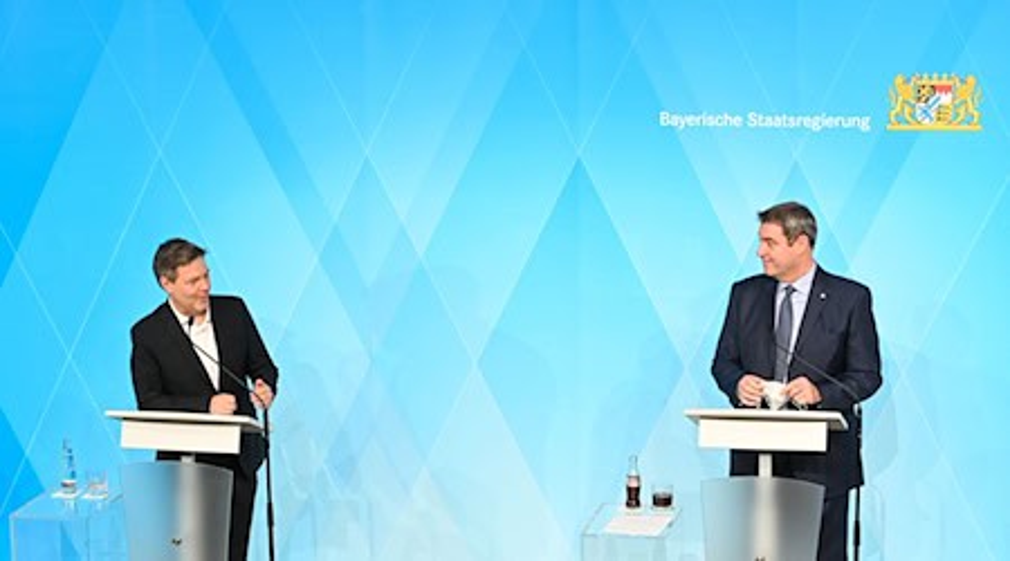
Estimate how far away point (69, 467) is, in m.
11.675
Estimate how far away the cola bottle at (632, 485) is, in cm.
989.5
